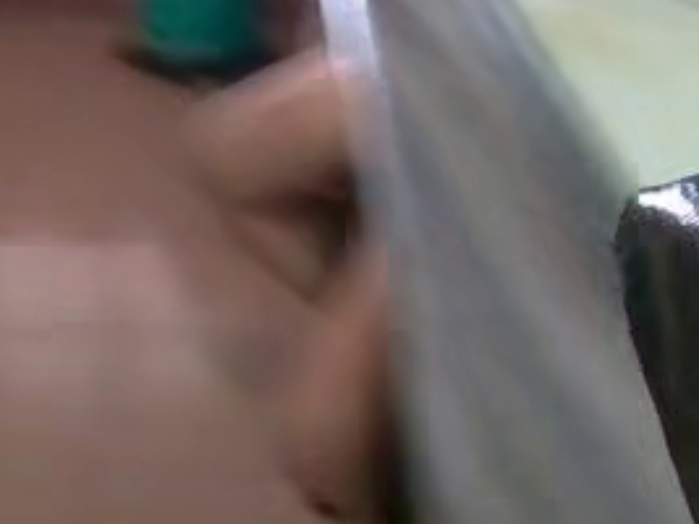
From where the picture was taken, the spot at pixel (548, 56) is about 45 cm away.
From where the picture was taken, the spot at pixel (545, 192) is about 37 cm away.
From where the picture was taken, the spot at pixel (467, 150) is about 41 cm away.
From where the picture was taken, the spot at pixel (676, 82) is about 42 cm away.
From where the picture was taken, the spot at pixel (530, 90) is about 44 cm away.
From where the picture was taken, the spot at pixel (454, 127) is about 43 cm away.
